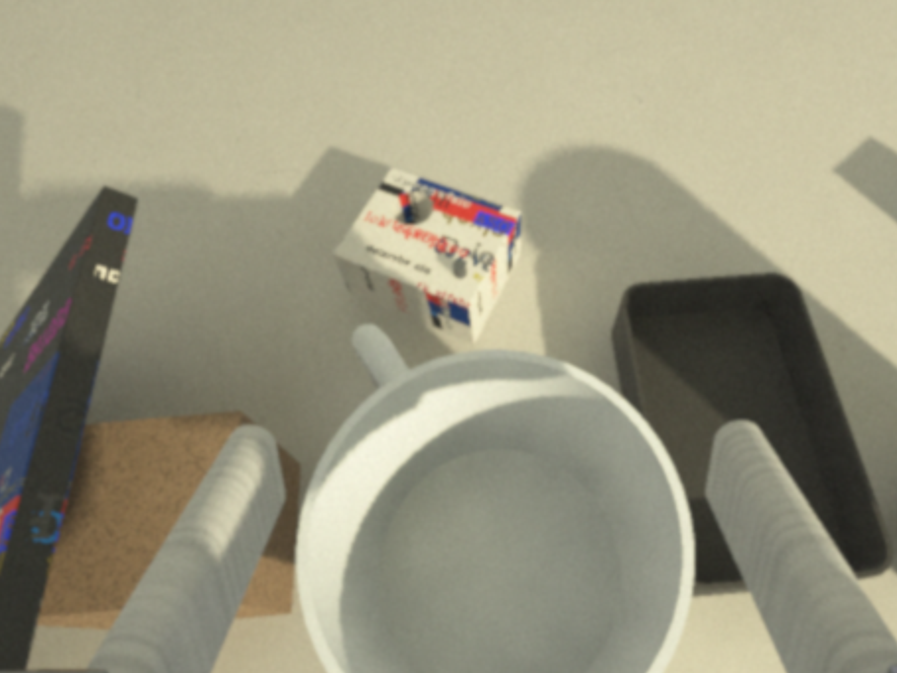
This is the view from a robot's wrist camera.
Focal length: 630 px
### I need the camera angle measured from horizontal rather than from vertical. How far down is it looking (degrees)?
63 deg

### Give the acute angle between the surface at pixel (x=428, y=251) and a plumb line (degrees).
90 deg

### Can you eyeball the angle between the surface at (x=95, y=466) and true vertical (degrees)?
90 deg

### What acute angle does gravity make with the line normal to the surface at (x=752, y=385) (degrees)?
0 deg

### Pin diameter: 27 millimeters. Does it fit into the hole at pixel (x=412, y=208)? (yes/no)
No

